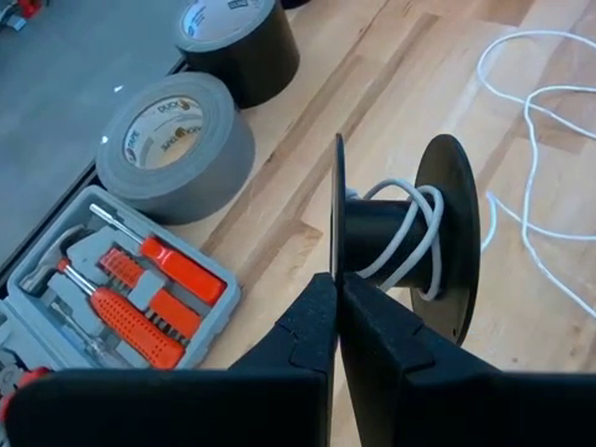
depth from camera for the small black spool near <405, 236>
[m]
approximately 0.127m
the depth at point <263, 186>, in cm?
approximately 35.9cm
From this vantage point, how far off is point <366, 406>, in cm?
approximately 7.6cm
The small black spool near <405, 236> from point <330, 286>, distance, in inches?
approximately 1.7in
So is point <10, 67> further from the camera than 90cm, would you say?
yes
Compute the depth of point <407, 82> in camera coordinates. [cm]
approximately 36.5cm
